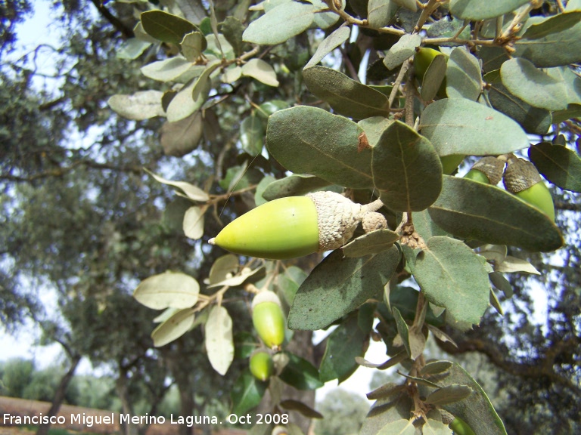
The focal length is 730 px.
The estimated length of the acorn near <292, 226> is 4.2 centimetres.
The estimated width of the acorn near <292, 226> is 1.6 centimetres.
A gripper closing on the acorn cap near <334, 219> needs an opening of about 1.5 centimetres.
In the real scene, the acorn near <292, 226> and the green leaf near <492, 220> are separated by 5.1 centimetres, point to point.
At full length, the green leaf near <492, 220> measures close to 3.3 centimetres.
